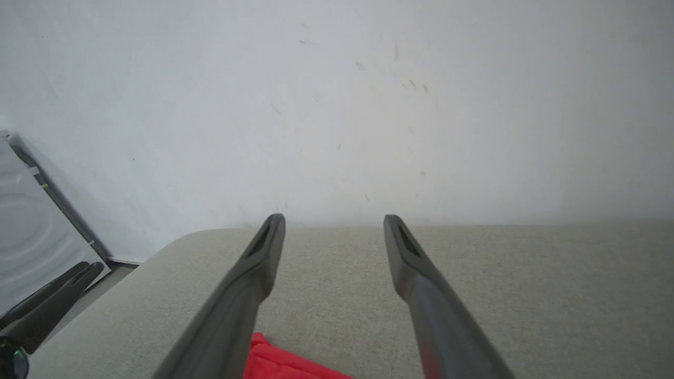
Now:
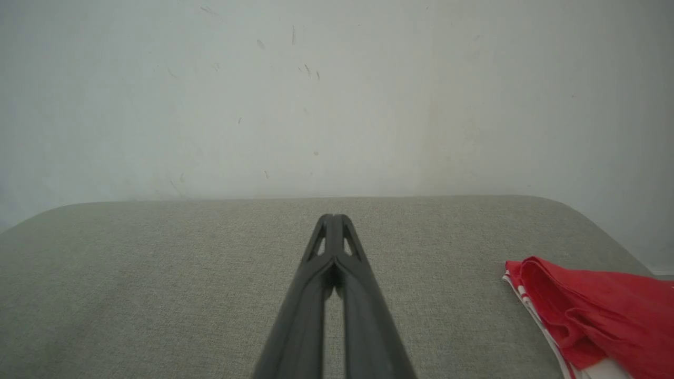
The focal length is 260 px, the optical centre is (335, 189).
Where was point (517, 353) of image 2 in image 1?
out of view
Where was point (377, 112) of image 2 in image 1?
[487, 115]
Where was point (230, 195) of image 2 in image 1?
[322, 214]
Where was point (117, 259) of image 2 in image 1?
hidden
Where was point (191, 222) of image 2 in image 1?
[294, 253]
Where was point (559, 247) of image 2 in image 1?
out of view
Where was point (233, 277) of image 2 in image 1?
[347, 330]
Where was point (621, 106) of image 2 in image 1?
out of view
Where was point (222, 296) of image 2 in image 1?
[340, 355]
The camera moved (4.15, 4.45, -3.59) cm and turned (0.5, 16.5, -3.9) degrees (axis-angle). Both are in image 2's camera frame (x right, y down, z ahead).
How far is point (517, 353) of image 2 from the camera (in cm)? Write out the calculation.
Match in image 1: out of view, so can't triangulate
Depth ~ 19.7 cm
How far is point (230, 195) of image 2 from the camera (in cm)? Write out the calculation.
Match in image 1: (322, 214)
Lens distortion: small
Without the rotation = (322, 214) rotated by (-0.5, -16.5, 3.9) degrees = (242, 214)
Parallax in y = 214 - 195 = 19 px
Pixels from centre = 214 - 189 = 25 px
Depth = (focal length * move down - pixels from centre * move ahead) / parallax = (260 * 4.45 - 25 * (-3.59)) / 19 = (1157 - (-89.75)) / 19 = 1246.75 / 19 = 65.6 cm
